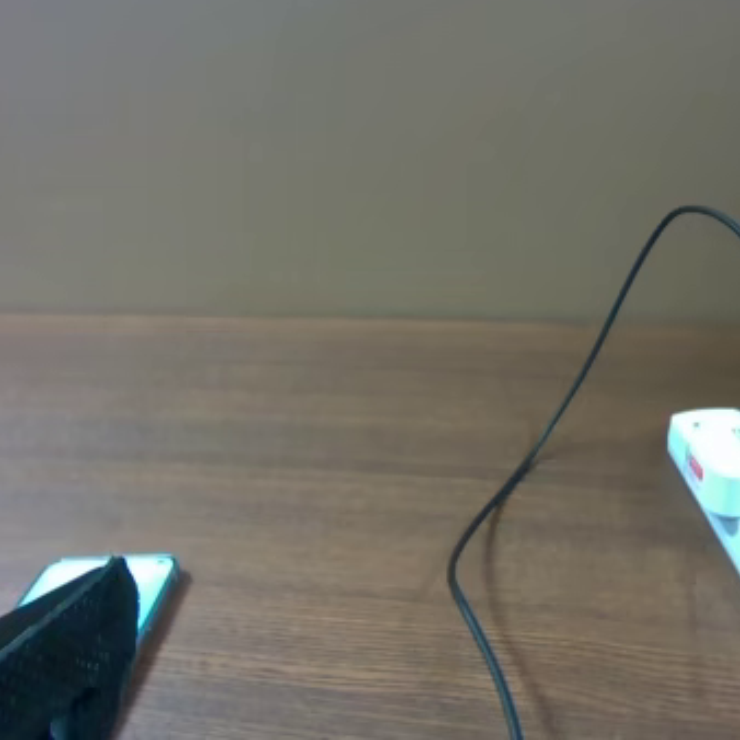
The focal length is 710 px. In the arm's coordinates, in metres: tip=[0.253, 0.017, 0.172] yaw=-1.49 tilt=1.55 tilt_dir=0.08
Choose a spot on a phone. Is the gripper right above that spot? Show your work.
Phone: pixel (152, 568)
Where the gripper would land: below the image
Offset right in the image ≈ -0.168 m
Offset up in the image ≈ 0.198 m
Image right, in the arm's axes = (cos(yaw), sin(yaw)) = (cos(-1.49), sin(-1.49)) = (0.081, -0.997)
Image up, in the arm's axes = (-sin(yaw), cos(yaw)) = (0.997, 0.081)
Move = offset right * image right + offset up * image up = -0.168 * (0.081, -0.997) + 0.198 * (0.997, 0.081) = (0.184, 0.184) m
Goal = tip + move = (0.253, 0.017) + (0.184, 0.184) = (0.437, 0.201) m
Length of the move = sqrt(0.184^2 + 0.184^2) = 0.260 m
Lined up (within 0.02 m)? 0.260 >= 0.02, so no
